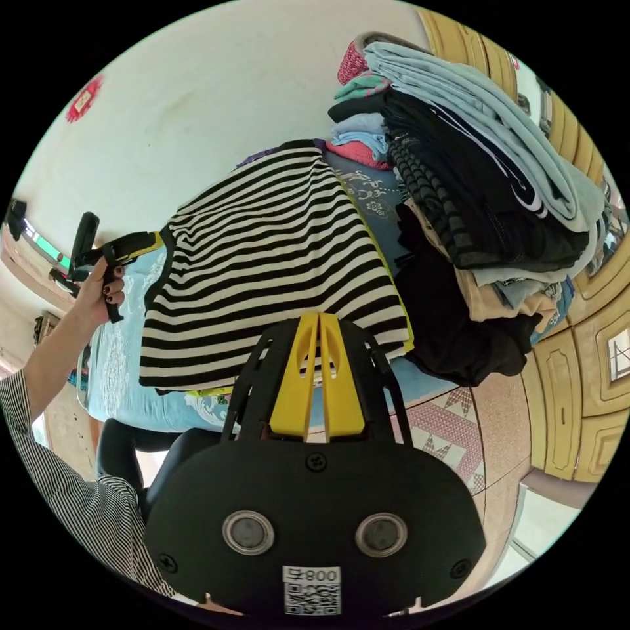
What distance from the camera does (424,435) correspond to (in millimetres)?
811

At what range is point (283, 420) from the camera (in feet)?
0.205

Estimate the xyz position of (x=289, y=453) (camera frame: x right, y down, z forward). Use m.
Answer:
(-0.008, 0.040, 0.047)

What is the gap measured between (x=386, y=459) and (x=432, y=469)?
17 mm

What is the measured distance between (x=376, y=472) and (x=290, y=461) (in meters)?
0.025

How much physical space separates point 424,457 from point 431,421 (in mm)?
1116

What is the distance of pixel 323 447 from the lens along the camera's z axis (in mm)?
49

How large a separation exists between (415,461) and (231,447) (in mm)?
58

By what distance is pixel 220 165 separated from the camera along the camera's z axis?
71.5cm

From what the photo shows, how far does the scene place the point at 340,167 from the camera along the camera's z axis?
1.637ft

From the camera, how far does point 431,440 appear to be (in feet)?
2.600

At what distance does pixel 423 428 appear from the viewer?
0.824 meters

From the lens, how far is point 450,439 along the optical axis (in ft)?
2.494

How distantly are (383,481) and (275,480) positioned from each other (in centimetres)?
3.1

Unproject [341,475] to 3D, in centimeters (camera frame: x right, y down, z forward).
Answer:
(0.7, 4.4, 4.1)

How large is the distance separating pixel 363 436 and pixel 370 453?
0.045 feet

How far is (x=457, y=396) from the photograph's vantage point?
32.29 inches

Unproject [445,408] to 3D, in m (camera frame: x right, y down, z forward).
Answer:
(0.725, 0.495, 0.822)
